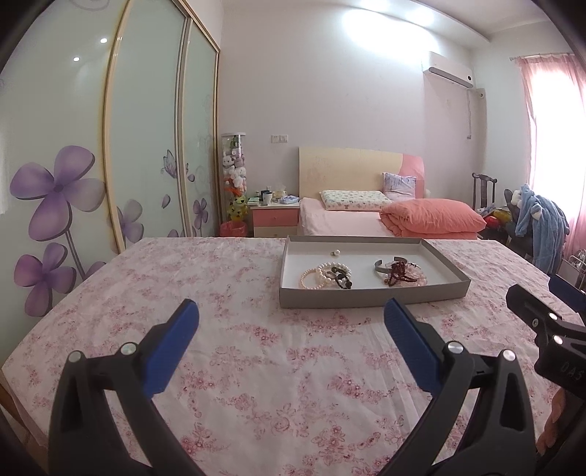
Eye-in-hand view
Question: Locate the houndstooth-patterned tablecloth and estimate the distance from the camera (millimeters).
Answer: This image doesn't seem to have a houndstooth-patterned tablecloth in it.

Question: Do you have the shallow grey tray in sight? (yes/no)
Answer: yes

Question: Where in the image do you see a desk, and how far from the camera (in millimeters)?
Answer: (227,351), 231 mm

